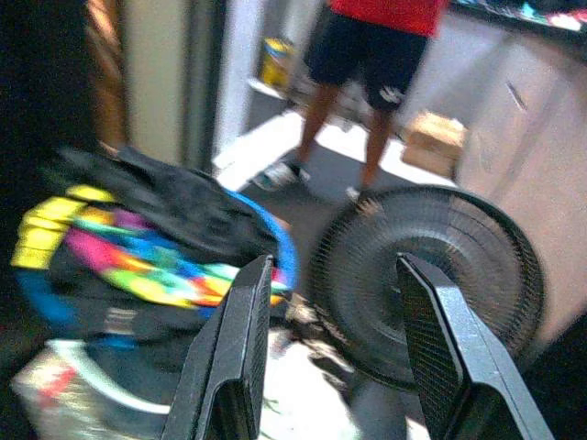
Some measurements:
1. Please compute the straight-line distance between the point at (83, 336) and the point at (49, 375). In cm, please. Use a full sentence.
The distance separating the point at (83, 336) and the point at (49, 375) is roughly 37.5 centimeters.
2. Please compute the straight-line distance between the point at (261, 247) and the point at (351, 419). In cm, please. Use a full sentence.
The distance separating the point at (261, 247) and the point at (351, 419) is roughly 52.7 centimeters.
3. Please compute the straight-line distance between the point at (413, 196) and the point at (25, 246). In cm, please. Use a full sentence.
The distance separating the point at (413, 196) and the point at (25, 246) is roughly 47.7 centimeters.
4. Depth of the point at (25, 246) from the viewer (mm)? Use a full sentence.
The range from the camera to the point at (25, 246) is 389 millimeters.
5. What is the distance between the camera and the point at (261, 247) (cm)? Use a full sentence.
The distance from the camera to the point at (261, 247) is 49.9 centimeters.
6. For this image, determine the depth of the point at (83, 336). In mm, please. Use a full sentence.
The camera is separated from the point at (83, 336) by 341 millimeters.
